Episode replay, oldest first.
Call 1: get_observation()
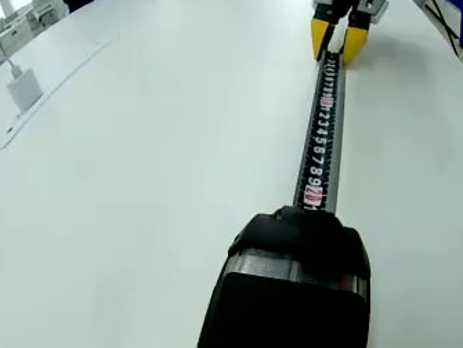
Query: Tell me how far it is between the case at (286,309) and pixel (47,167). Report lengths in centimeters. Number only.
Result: 28.2
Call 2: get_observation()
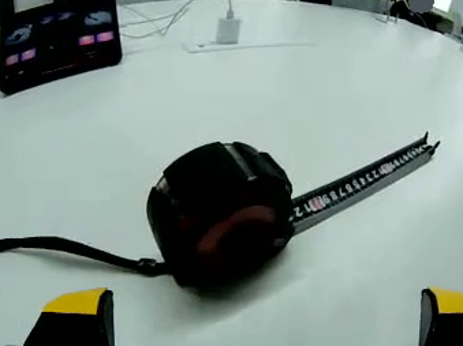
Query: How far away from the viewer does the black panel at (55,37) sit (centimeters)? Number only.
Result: 38.8
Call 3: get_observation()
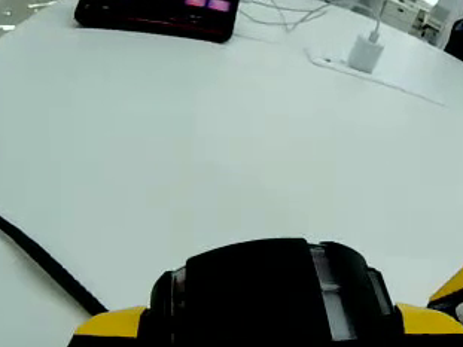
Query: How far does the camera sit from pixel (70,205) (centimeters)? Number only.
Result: 18.1
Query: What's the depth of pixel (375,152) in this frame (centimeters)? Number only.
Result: 29.8
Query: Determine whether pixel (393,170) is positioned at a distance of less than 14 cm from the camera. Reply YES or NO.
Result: NO
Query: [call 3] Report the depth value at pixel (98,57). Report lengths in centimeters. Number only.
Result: 32.1
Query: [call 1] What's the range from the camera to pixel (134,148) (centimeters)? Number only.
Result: 24.5
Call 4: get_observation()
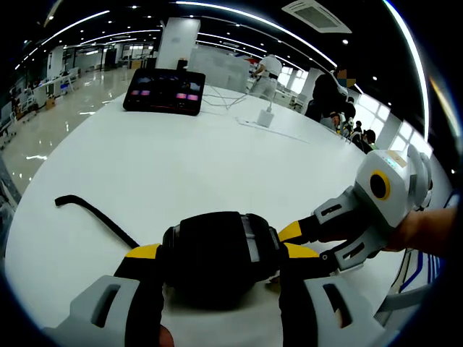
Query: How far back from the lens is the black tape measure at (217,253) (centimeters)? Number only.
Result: 7.2
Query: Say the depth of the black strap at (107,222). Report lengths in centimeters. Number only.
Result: 11.5
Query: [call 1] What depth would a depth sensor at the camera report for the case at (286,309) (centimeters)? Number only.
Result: 6.2
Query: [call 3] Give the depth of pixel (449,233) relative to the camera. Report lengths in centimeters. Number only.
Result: 23.2
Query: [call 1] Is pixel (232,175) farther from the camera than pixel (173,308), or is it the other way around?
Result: pixel (232,175)
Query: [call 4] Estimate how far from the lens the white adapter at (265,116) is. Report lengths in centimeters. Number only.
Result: 45.8
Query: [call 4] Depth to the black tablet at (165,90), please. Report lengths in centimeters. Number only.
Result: 36.7
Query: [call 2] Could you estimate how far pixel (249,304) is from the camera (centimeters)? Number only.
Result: 17.5
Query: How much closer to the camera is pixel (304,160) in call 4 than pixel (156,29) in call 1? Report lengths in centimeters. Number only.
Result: 7.4
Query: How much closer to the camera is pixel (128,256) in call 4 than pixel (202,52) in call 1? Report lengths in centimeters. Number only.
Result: 28.3
